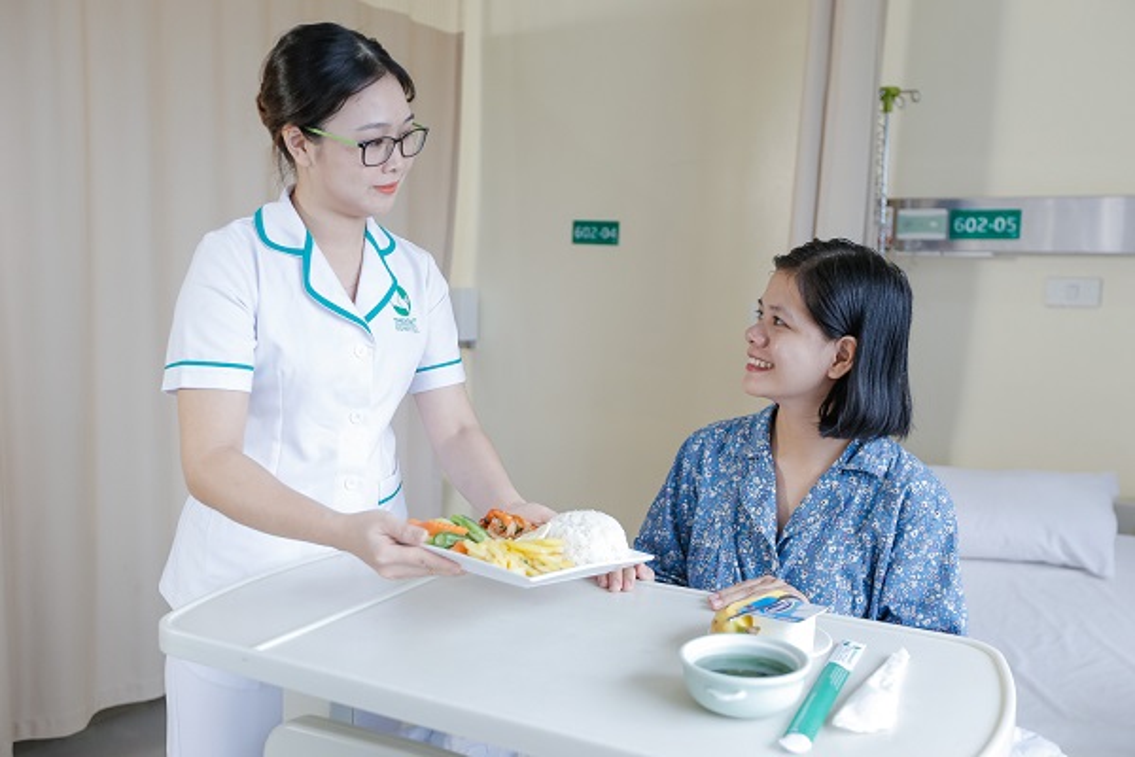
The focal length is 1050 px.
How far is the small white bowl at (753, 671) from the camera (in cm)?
96.8
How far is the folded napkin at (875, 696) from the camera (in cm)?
95.8
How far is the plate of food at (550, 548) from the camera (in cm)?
125.7
